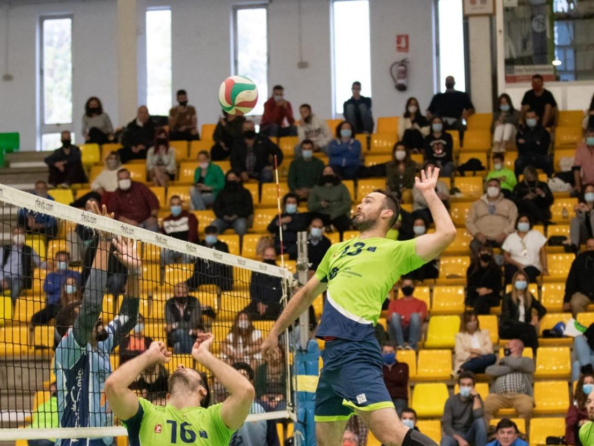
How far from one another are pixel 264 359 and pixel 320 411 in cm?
83

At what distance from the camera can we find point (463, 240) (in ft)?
66.9

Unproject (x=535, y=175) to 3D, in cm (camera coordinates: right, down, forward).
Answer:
(487, -97, 2064)

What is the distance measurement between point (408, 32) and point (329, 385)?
24248mm

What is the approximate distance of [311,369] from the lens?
1112cm

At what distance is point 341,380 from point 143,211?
1398 centimetres

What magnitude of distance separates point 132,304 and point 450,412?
316 inches

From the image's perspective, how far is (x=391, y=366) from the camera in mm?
16379

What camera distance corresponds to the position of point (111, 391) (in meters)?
6.51

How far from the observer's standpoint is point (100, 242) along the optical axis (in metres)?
8.40

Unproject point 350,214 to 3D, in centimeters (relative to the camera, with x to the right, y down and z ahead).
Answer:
(108, -17, 2054)

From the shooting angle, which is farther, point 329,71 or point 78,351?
point 329,71

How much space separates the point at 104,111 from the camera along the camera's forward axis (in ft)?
98.9

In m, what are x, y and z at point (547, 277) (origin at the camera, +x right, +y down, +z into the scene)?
(4.73, 1.03, 19.10)

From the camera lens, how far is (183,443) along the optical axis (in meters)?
6.85

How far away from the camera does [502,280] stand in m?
18.8

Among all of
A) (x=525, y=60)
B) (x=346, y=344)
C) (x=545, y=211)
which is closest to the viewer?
(x=346, y=344)

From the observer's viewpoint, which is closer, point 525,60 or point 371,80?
point 525,60

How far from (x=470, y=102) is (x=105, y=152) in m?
9.09

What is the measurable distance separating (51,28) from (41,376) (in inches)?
732

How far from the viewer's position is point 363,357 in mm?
7653

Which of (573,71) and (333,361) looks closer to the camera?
(333,361)

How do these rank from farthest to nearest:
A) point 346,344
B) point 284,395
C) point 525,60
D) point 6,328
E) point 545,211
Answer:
1. point 525,60
2. point 545,211
3. point 6,328
4. point 284,395
5. point 346,344
